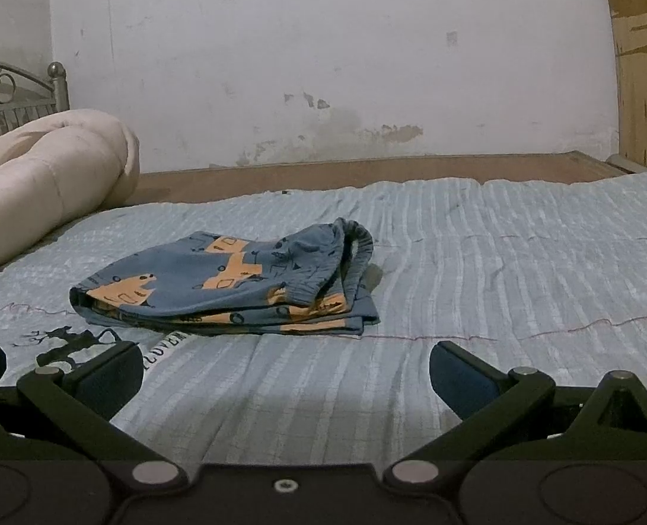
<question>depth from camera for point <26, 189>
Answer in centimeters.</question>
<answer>60.0</answer>
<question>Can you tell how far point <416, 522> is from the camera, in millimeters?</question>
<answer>48</answer>
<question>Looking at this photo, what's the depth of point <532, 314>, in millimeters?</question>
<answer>292</answer>
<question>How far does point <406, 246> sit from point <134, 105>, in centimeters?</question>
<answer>156.9</answer>
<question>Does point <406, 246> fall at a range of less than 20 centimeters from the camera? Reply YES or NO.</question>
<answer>NO</answer>
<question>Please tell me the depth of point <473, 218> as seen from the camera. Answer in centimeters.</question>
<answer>50.9</answer>
